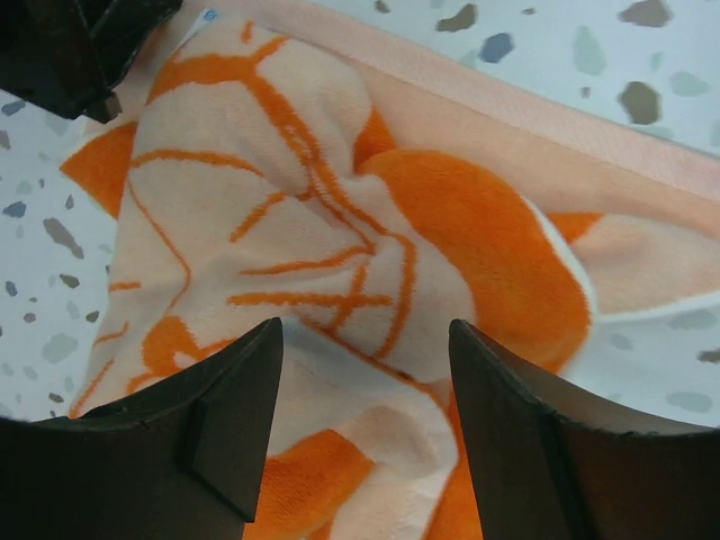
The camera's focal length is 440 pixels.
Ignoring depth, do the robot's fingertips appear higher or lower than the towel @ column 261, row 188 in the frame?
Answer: lower
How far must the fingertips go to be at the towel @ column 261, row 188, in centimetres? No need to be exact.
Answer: ~7 cm
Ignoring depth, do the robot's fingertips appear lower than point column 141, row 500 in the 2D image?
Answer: no
